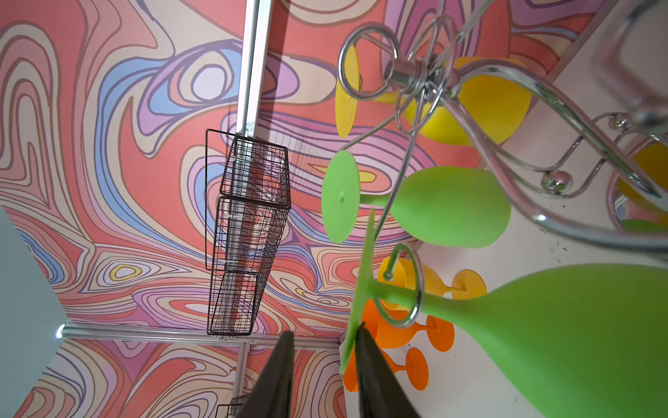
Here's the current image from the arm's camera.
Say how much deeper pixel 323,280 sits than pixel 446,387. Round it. About 12 in.
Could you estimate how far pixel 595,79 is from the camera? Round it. Pixel 595,79 sits about 12 in away.
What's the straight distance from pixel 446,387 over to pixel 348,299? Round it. ~15 in
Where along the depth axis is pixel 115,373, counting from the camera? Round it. Maybe 29 in.
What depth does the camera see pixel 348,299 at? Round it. It's 32 in away.
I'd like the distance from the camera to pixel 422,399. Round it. The camera is 20 in from pixel 422,399.
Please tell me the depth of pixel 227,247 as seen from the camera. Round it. Roughly 22 in from the viewpoint.
